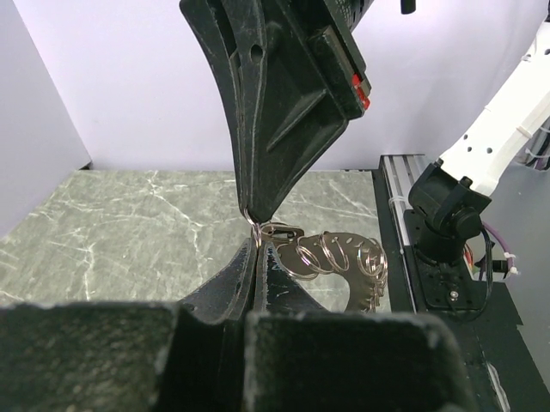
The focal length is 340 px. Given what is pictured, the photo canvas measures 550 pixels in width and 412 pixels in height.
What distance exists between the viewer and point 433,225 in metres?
0.443

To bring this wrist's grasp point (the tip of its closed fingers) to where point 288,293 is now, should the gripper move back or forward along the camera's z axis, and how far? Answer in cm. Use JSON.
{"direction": "back", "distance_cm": 6.1}

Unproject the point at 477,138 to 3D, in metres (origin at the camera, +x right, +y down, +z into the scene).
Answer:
(0.246, -0.084, 0.402)

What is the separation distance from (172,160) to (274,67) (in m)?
0.704

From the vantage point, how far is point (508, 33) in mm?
573

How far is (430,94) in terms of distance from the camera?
2.144 ft

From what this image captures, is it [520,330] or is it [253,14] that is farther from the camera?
[520,330]

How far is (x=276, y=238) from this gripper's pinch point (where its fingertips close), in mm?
13

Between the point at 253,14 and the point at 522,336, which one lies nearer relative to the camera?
the point at 253,14

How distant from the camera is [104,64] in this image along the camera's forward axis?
68.8cm

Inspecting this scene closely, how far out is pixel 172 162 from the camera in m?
0.825

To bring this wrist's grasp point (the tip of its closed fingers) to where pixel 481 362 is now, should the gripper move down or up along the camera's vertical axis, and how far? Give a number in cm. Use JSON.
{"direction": "down", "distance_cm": 16.3}

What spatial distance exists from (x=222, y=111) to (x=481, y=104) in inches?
20.62

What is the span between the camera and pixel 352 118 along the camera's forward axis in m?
0.191

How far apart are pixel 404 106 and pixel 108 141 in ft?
2.218

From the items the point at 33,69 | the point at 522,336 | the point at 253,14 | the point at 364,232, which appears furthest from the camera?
the point at 33,69

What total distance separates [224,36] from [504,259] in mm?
517

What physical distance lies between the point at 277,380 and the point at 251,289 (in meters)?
0.064

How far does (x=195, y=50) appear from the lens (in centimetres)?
64.9

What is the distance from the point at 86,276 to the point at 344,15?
546 mm

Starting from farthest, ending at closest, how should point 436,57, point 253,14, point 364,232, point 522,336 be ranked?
point 436,57
point 364,232
point 522,336
point 253,14

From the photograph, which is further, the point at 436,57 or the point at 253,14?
the point at 436,57

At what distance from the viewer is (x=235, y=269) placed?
10.7 centimetres

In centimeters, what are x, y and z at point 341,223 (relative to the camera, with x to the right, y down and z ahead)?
(11.9, 2.7, 59.4)

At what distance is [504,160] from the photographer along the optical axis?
1.284 ft

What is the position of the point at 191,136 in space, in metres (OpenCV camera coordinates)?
(-0.190, -0.164, 0.772)

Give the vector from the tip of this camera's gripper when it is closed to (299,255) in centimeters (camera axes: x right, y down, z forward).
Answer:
(1.8, 0.5, 1.1)
